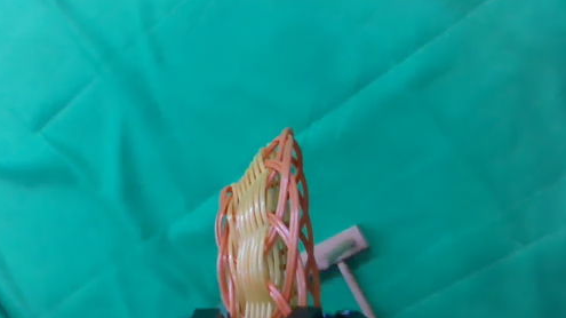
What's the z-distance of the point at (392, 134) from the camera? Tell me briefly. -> About 461 millimetres from the camera.
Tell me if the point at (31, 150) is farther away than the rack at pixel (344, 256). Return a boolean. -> true
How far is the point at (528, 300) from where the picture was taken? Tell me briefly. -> It's 432 millimetres away.
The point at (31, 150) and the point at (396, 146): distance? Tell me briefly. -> Straight line: 416 millimetres.
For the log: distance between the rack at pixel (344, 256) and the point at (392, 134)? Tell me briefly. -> Approximately 117 millimetres.
